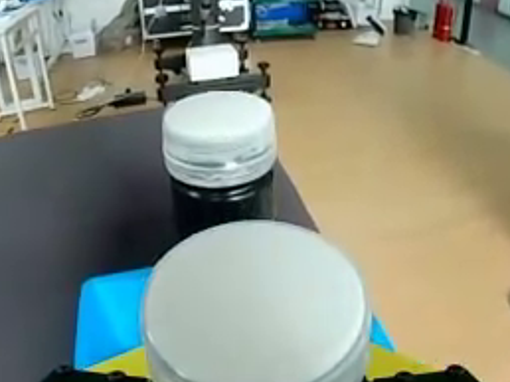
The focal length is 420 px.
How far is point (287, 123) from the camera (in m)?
2.277
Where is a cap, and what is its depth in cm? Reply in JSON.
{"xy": [216, 133], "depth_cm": 13.4}
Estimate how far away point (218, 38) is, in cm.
243.3
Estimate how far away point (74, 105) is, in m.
2.516
